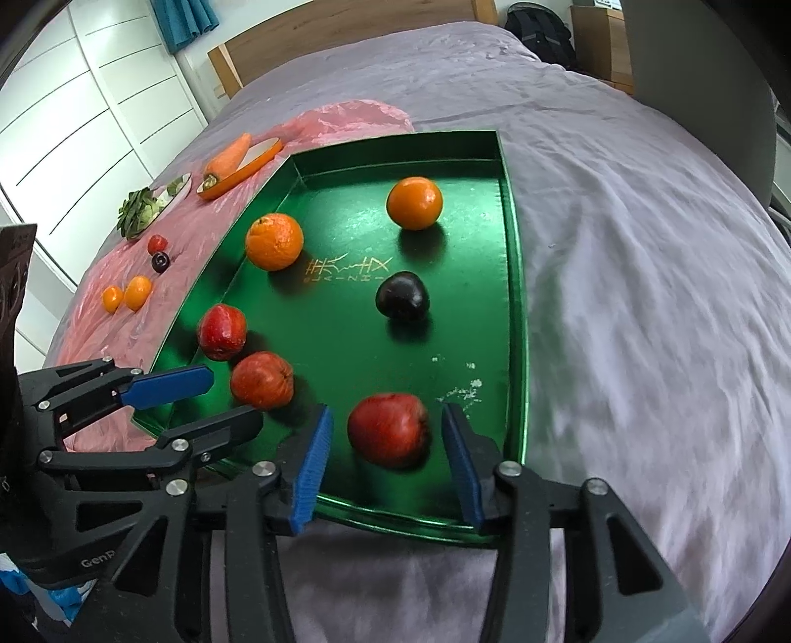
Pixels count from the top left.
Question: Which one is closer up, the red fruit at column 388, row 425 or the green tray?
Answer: red fruit

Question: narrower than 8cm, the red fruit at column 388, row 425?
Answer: yes

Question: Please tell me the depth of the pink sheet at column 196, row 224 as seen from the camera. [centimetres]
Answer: 33.1

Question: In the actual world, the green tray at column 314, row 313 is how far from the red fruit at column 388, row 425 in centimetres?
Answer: 9.8

